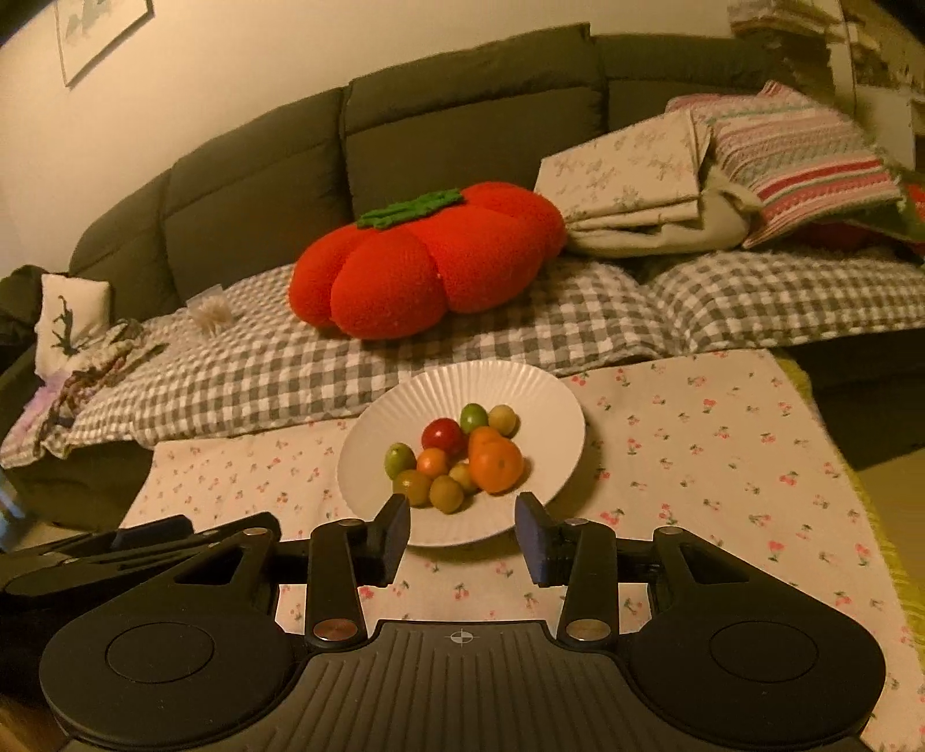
Horizontal centring requires the cherry-print cloth at 711,445 to move toward the left.
The photo shows the cherry-print cloth at 711,445, relative to the yellow fruit at 444,494, on the right.
For the orange at 496,463 to end up where the red fruit at 444,434 is, the camera-frame move is 0.040 meters left, 0.016 meters up and 0.062 meters forward.
The cherry-print cloth at 711,445 lies, in relation to the white plate at 550,434, on the right side of it in the image.
